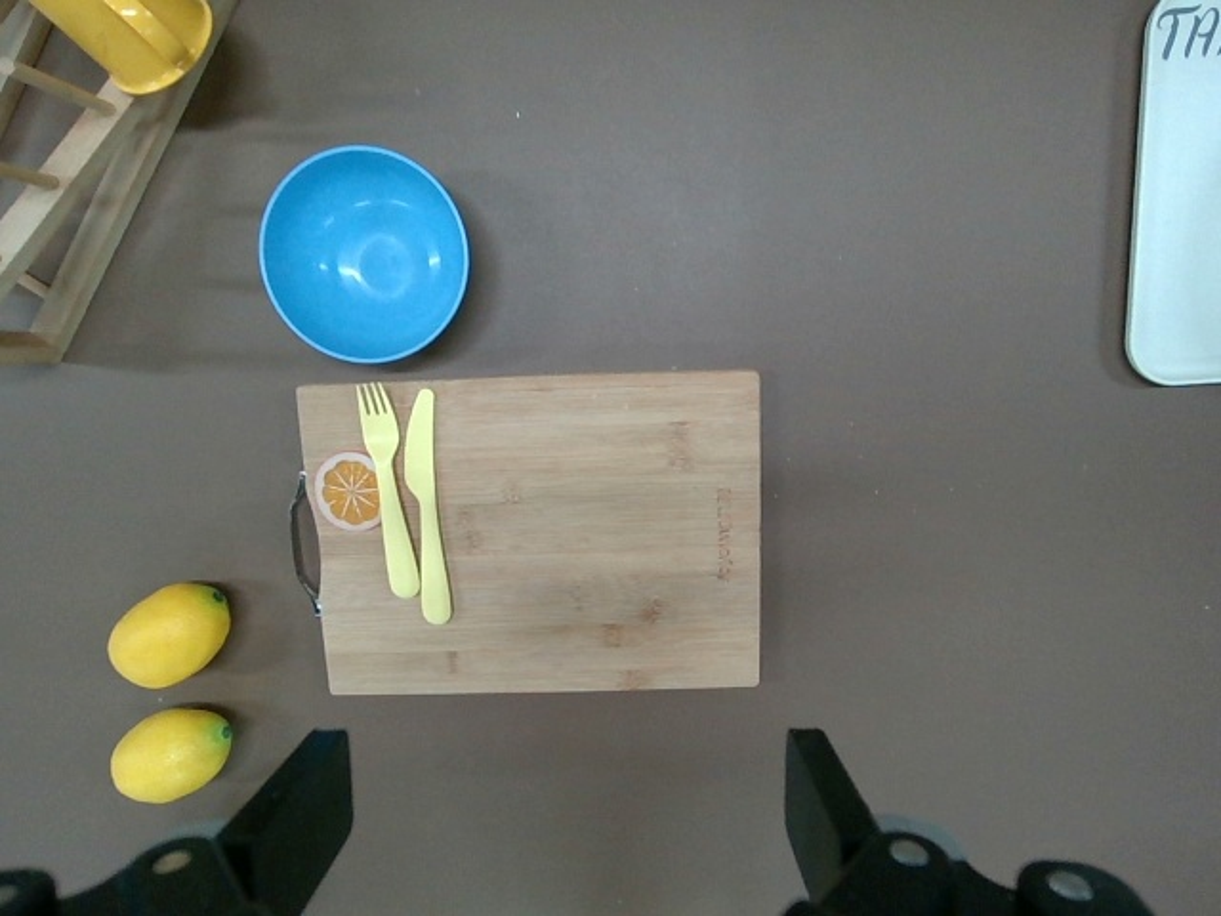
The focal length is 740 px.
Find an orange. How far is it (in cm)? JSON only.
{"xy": [346, 485], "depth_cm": 53.2}
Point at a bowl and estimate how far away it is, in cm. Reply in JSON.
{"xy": [363, 237], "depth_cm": 50.0}
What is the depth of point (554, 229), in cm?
51.5
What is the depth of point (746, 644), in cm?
55.1
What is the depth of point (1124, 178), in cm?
50.3
